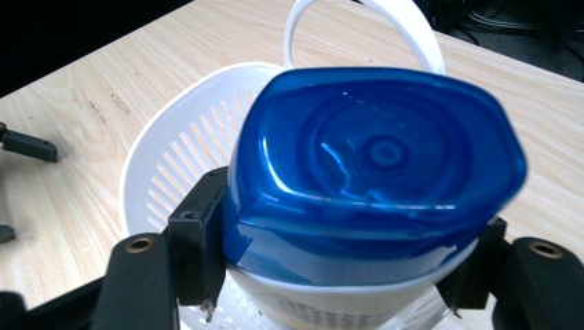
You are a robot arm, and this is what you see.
Distance of the basket @ (179,156) from camera < 15 in?
[A] No
[B] Yes
Answer:
[B] Yes
depth of point (84,260)
[A] 14 in
[B] 9 in
Answer:
[B] 9 in
Give the depth of point (172,172) relative to the camera.
[A] 7 in
[B] 14 in
Answer:
[A] 7 in
Which is more close to camera, point (29,286) or point (321,52)?
[A] point (29,286)
[B] point (321,52)
Answer:
[A] point (29,286)
Looking at this photo, is point (137,85) or point (131,157) farther from where the picture was taken?
[A] point (137,85)
[B] point (131,157)
Answer:
[A] point (137,85)
What depth does the camera see point (72,118) at?
[A] 27 in
[B] 13 in
Answer:
[B] 13 in
In the actual world, point (29,286) is how far from the basket @ (179,156)?
[A] 15 in
[B] 7 in
[C] 10 in
[D] 23 in
Answer:
[B] 7 in
